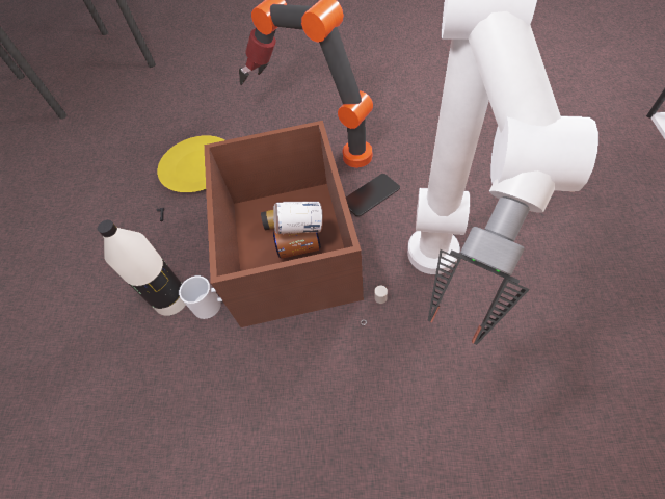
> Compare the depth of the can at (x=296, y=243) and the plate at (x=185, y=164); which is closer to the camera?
the can
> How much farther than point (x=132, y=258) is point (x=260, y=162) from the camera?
265 millimetres
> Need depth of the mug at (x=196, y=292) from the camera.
1032 millimetres
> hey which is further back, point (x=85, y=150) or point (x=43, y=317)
point (x=85, y=150)
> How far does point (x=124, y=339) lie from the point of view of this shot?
1007 millimetres
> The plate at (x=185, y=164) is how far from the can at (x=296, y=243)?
525 millimetres
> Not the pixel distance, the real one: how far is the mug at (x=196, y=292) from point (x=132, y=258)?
224 millimetres
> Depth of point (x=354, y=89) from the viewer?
1067 millimetres
